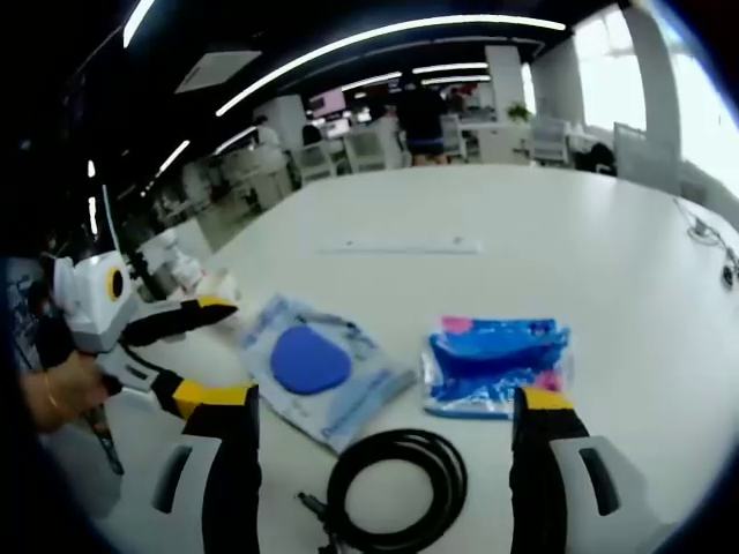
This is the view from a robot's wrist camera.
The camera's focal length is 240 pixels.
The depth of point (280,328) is 30 centimeters.
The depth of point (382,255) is 40 centimeters.
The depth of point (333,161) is 278 centimeters.
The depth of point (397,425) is 18 centimeters.
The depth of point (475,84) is 366 centimeters.
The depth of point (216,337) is 32 centimeters.
